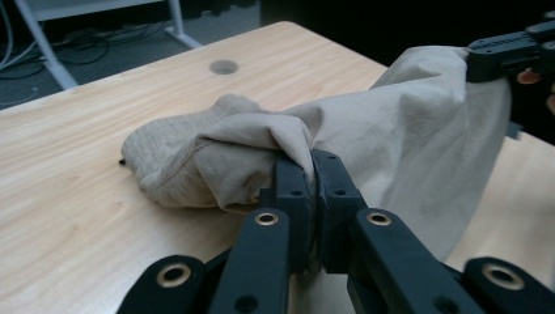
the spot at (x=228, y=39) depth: 578mm.
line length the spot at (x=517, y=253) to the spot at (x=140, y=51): 2020mm.
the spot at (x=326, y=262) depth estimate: 79mm.
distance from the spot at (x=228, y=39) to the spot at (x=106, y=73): 1352mm.
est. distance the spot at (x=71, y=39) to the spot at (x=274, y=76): 1970mm.
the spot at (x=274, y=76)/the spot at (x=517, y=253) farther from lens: The spot at (x=274, y=76).
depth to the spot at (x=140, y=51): 1790mm.
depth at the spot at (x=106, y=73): 1592mm.
